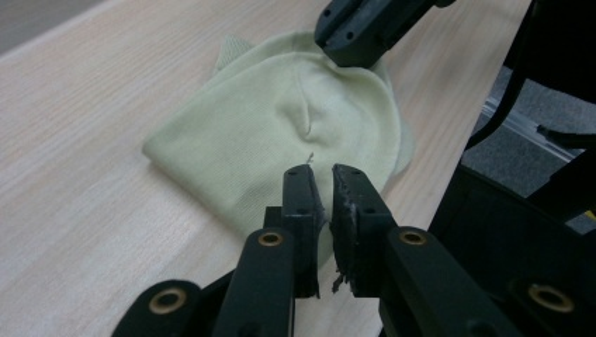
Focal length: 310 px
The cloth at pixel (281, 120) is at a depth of 11.3cm.
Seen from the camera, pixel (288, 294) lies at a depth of 5.1cm.
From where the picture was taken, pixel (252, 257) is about 6.0cm away.
